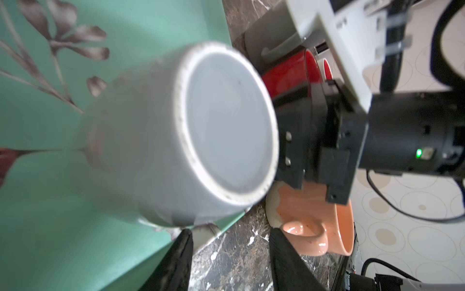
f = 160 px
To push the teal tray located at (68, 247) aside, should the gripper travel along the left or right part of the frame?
left

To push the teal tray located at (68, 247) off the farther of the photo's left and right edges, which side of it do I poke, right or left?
left

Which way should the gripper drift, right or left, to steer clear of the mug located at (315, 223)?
left

